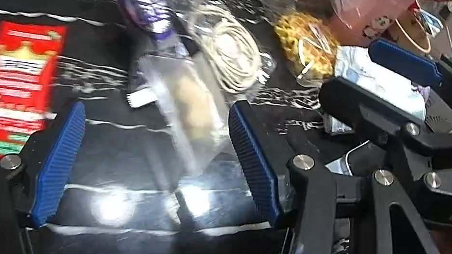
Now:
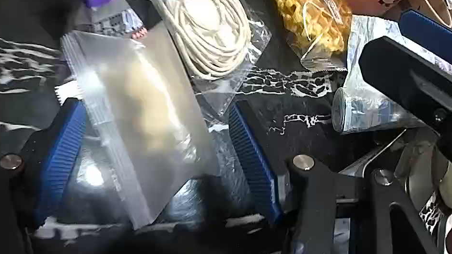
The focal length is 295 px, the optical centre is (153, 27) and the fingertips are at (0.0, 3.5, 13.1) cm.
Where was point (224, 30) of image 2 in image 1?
[242, 58]
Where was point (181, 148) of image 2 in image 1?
[216, 130]
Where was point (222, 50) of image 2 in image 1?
[240, 72]
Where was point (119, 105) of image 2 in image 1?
[177, 102]
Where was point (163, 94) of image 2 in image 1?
[205, 95]
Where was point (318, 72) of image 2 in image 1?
[312, 91]
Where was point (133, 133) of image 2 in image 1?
[186, 120]
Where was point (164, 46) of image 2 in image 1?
[205, 67]
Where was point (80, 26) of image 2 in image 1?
[149, 52]
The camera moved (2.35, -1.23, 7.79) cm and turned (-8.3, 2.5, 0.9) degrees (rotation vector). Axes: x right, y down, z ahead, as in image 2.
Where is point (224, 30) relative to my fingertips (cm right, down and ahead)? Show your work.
In image 1: (242, 58)
Lens distortion: too large to triangulate
Depth by eye ≈ 18.7 cm
Right of the camera = (x - centre x) * depth / focal length = (224 - 153) * 18.7 / 295 = 4.5 cm
Down from the camera = (y - centre y) * depth / focal length = (30 - 27) * 18.7 / 295 = 0.2 cm
From the fingertips = (right, down, depth) - fingertips = (4.5, 0.2, 18.7) - (0.0, 3.5, 13.1) = (4.5, -3.3, 5.6) cm
If I closed now, would that point be between the fingertips? no
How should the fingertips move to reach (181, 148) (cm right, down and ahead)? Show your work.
In image 1: (216, 130)
Lens distortion: small
Corrected for the turn = (216, 130) rotated by (8.3, -2.5, -0.9) degrees = (202, 83)
Shift in y = 83 - 148 = -65 px
Pixels from centre = 83 - 27 = 56 px
Depth = (focal length * move down - pixels from centre * move ahead) / shift = (295 * (-1.23) - 56 * 7.79) / (-65) = (-362.85 - 436.24) / (-65) = -799.09 / (-65) = 12.3 cm
Right of the camera ≈ 1.2 cm
Down from the camera ≈ 5.4 cm
From the fingertips = (right, down, depth) - fingertips = (1.2, 5.4, 12.3) - (0.0, 3.5, 13.1) = (1.2, 1.9, -0.8) cm
If I closed now, would that point be between the fingertips? maybe
